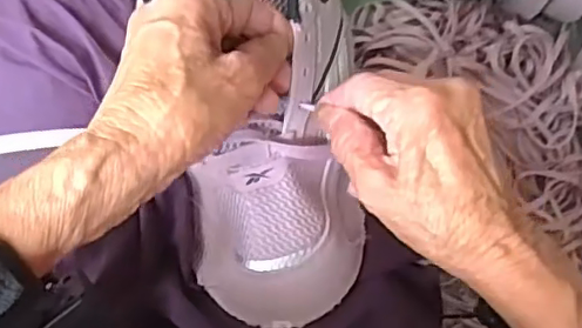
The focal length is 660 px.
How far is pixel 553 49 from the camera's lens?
76.1 centimetres

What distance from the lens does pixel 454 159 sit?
29.3 centimetres

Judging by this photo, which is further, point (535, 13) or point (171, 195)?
point (535, 13)

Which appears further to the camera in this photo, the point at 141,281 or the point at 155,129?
the point at 141,281

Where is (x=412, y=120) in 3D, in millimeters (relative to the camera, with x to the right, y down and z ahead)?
(53, -19, 292)

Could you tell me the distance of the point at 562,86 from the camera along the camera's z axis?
2.510 ft

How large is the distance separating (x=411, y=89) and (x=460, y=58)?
0.46m

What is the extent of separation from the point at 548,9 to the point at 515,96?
113 millimetres

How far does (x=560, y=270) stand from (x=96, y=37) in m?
0.25

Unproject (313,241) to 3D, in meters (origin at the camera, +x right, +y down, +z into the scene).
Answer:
(0.011, 0.040, 0.343)

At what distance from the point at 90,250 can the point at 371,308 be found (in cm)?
15.2

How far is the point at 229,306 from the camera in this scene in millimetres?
360

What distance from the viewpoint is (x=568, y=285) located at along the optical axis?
0.28 metres

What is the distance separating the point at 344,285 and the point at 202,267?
0.08 m

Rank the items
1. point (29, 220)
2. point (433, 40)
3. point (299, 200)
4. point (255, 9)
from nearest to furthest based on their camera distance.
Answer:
point (29, 220), point (255, 9), point (299, 200), point (433, 40)

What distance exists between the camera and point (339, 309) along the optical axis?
358 mm

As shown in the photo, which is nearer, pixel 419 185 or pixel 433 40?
pixel 419 185

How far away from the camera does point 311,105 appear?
0.35m

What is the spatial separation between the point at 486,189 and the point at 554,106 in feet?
1.70

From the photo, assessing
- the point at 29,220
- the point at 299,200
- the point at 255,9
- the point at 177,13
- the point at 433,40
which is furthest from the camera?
the point at 433,40

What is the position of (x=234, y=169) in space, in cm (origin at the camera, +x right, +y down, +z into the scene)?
(-3.0, 0.3, 34.8)

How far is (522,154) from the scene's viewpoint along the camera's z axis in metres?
0.77

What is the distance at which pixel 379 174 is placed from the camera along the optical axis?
0.30 metres
